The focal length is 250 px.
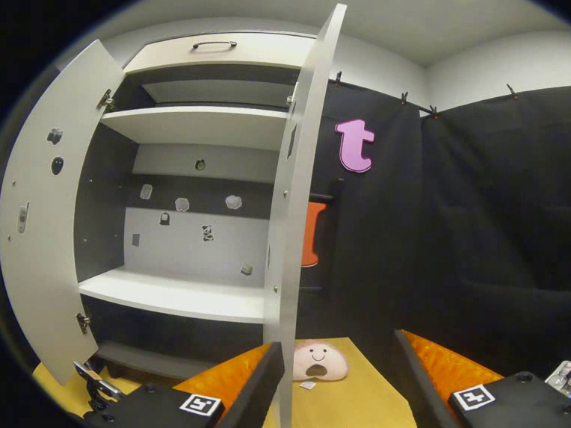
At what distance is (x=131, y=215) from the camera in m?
0.672

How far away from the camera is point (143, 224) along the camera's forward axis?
680mm

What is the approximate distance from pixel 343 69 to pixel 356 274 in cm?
175.6

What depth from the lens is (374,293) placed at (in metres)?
0.973

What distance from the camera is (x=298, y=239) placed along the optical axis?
19.9 cm

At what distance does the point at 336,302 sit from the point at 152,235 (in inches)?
31.32

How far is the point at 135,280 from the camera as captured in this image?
531mm

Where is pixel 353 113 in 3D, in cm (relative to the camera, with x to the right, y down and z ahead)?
(30.7, -56.9, 104.1)

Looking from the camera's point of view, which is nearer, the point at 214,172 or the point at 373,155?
the point at 214,172

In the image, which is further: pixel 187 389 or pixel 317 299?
pixel 317 299

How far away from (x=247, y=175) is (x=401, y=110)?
952 mm

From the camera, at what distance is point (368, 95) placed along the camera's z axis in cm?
106.8

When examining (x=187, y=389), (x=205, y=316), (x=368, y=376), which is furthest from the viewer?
(x=368, y=376)

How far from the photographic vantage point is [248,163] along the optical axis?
29.06 inches

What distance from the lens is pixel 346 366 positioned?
2.039 feet

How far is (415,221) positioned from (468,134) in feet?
1.920

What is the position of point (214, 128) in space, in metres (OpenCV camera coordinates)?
(-0.188, -0.247, 0.555)

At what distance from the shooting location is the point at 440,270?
878 millimetres

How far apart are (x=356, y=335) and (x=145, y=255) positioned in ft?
3.193

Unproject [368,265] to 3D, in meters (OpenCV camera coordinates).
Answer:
(0.361, 0.257, 0.982)

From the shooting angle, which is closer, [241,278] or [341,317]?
[241,278]

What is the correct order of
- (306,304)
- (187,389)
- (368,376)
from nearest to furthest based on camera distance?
(187,389) < (368,376) < (306,304)

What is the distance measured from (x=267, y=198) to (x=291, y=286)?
56.3 centimetres
